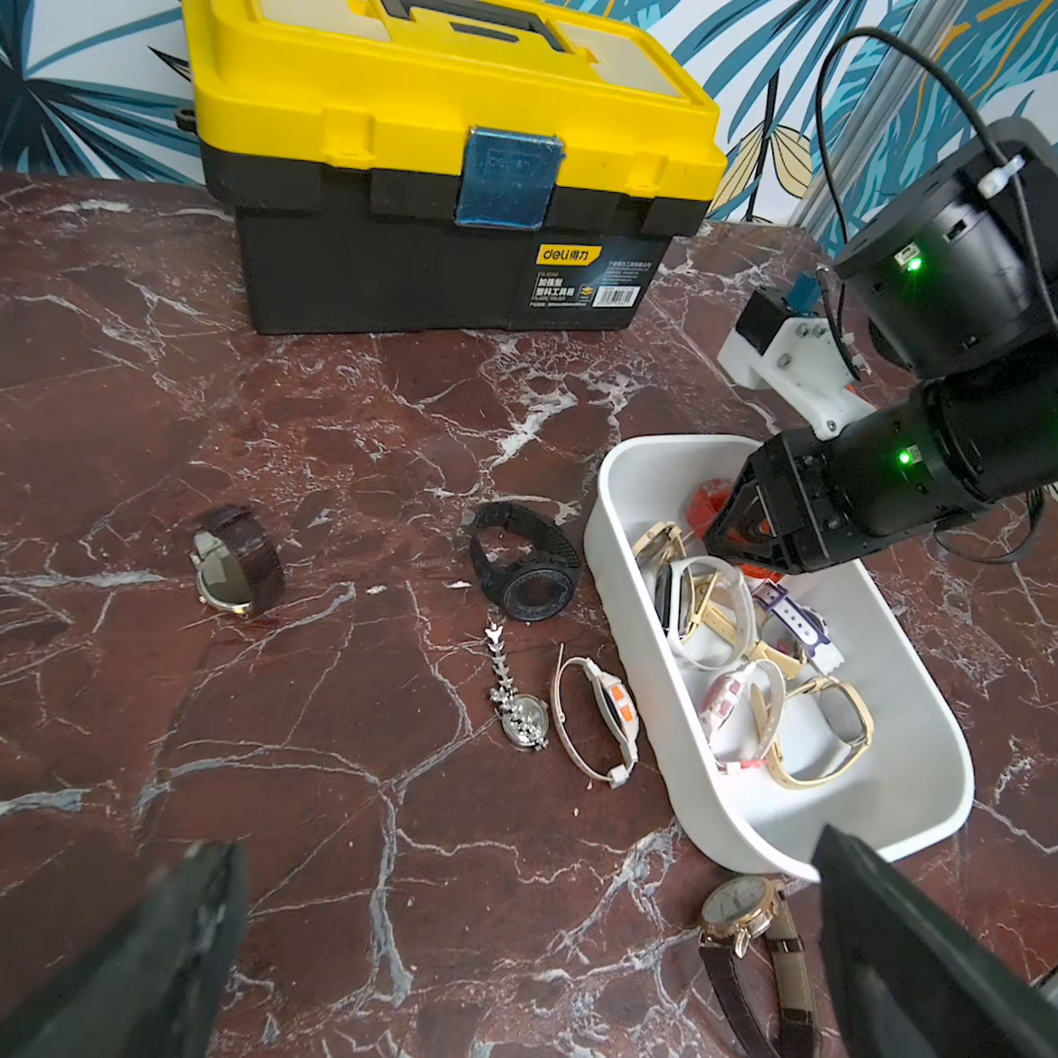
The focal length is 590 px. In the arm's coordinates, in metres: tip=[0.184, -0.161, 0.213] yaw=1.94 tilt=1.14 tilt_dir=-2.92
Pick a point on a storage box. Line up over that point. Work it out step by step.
Storage box: at (462, 163)
Going straight down, the gripper lands at: (385, 949)
Offset right in the picture ≈ -0.020 m, ignoring height (the point only appears right of the landing spot because of the viewpoint)
Offset up in the picture ≈ 0.373 m
Picture right, in the arm's axes = (cos(yaw), sin(yaw)) = (cos(1.94), sin(1.94)) = (-0.361, 0.933)
Picture up, in the arm's axes = (-sin(yaw), cos(yaw)) = (-0.933, -0.361)
Move = offset right × picture right + offset up × picture up = -0.020 × (-0.361, 0.933) + 0.373 × (-0.933, -0.361) = (-0.341, -0.153) m
New position = tip + move = (0.184, -0.161) + (-0.341, -0.153) = (-0.157, -0.314) m
Distance to move = √((-0.341)² + (-0.153)²) = 0.374 m
Already lined up (within 0.02 m)? 0.374 ≥ 0.02, so no
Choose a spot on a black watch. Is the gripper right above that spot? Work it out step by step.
Black watch: at (532, 585)
Going straight down, the gripper lands at: (385, 949)
Offset right in the picture ≈ 0.058 m
Offset up in the picture ≈ 0.162 m
Picture right, in the arm's axes = (cos(yaw), sin(yaw)) = (cos(1.94), sin(1.94)) = (-0.361, 0.933)
Picture up, in the arm's axes = (-sin(yaw), cos(yaw)) = (-0.933, -0.361)
Move = offset right × picture right + offset up × picture up = 0.058 × (-0.361, 0.933) + 0.162 × (-0.933, -0.361) = (-0.172, -0.004) m
New position = tip + move = (0.184, -0.161) + (-0.172, -0.004) = (0.012, -0.165) m
Distance to move = √((-0.172)² + (-0.004)²) = 0.172 m
Lined up (within 0.02 m)? 0.172 ≥ 0.02, so no
